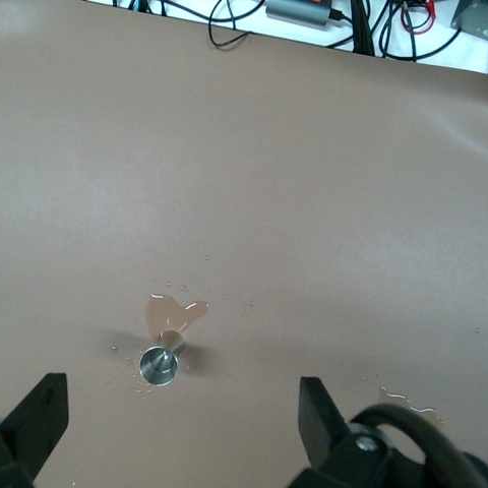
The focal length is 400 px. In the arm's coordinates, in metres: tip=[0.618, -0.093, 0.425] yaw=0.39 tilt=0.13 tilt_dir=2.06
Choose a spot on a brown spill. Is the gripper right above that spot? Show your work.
Brown spill: pixel (166, 314)
Where the gripper would land: (206, 301)
Error right in the picture ~ -0.062 m
Error up in the picture ~ -0.019 m
Picture right, in the arm's axes = (cos(yaw), sin(yaw)) = (cos(0.39), sin(0.39)) = (0.925, 0.380)
Picture up, in the arm's axes = (-sin(yaw), cos(yaw)) = (-0.380, 0.925)
Move = error right * picture right + error up * picture up = -0.062 * (0.925, 0.380) + (-0.019) * (-0.380, 0.925) = (-0.050, -0.041) m
Target = tip + move = (0.618, -0.093) + (-0.050, -0.041) = (0.568, -0.134) m
Length of the move = sqrt((-0.050)**2 + (-0.041)**2) = 0.065 m
Lined up (within 0.02 m)? 0.065 >= 0.02, so no
